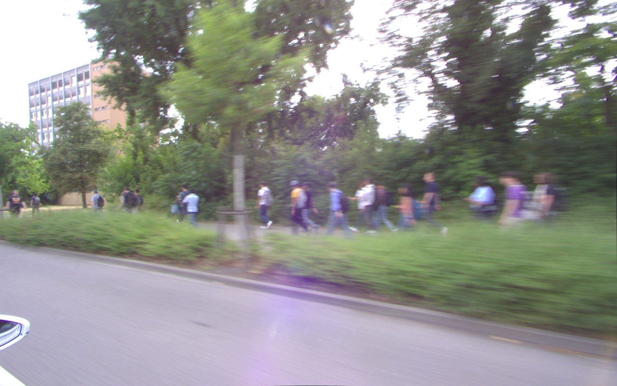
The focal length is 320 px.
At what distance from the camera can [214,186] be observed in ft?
51.2

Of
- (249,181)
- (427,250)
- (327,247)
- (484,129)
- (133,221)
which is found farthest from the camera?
(249,181)

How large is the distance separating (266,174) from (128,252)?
6.91 m

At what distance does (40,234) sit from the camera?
957cm

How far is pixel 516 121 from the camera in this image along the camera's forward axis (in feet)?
39.1

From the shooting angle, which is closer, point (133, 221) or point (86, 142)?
point (133, 221)

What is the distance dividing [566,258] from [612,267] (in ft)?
1.42

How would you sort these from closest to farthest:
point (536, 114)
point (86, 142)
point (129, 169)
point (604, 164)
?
point (604, 164) < point (536, 114) < point (129, 169) < point (86, 142)

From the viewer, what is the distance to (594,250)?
138 inches

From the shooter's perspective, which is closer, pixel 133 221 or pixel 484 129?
pixel 133 221

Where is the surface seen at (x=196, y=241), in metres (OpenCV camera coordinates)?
(-2.47, 0.90, 6.96)

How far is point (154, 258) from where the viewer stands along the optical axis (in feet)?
23.5

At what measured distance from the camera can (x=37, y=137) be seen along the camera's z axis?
142ft

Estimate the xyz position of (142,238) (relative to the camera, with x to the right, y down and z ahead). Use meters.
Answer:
(-3.95, 0.91, 7.51)

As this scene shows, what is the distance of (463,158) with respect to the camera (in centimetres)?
1121

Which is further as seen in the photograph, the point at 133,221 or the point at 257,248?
the point at 133,221

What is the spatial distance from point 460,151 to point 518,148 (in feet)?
6.36

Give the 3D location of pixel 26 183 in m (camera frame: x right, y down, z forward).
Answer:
(-37.09, -1.94, 41.45)

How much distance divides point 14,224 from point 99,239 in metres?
5.42

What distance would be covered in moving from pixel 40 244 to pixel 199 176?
6437mm

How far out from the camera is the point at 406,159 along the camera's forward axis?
11.0 m

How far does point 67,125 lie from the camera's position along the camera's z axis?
33.0m

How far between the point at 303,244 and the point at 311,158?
8.97m
